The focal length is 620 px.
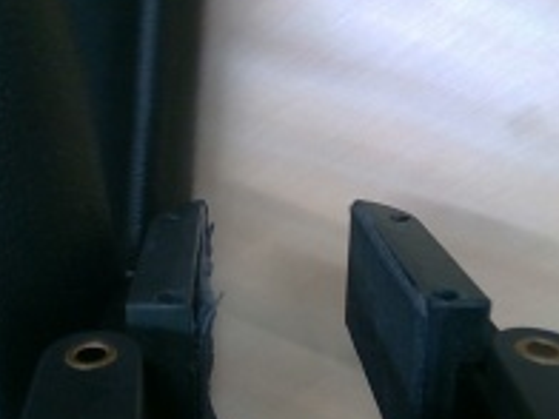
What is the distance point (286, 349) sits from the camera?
0.15 m

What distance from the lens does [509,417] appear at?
0.215ft

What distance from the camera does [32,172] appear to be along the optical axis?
77mm

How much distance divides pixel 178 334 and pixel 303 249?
0.08 metres

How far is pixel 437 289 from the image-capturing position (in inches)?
2.98

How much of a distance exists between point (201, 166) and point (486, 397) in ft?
0.31

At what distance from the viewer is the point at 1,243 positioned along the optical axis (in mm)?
75

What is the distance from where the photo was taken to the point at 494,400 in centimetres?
6.9

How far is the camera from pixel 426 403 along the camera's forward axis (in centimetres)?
7.6

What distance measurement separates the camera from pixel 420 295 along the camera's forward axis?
0.07 meters

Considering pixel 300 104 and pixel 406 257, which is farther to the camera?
pixel 300 104

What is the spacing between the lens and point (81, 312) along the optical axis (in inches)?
3.24

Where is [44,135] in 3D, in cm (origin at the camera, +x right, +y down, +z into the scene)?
(-3.1, -1.0, 7.8)

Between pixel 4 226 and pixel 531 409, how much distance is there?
2.48 inches

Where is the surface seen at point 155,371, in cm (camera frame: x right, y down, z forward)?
(-1.4, 1.9, 7.0)

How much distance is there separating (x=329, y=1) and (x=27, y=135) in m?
0.09

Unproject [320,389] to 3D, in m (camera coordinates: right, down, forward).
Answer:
(0.009, 0.042, 0.147)

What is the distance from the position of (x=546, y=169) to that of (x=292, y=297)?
63 mm

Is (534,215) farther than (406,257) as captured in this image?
Yes

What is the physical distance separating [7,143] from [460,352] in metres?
0.06

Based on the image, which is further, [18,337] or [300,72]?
[300,72]
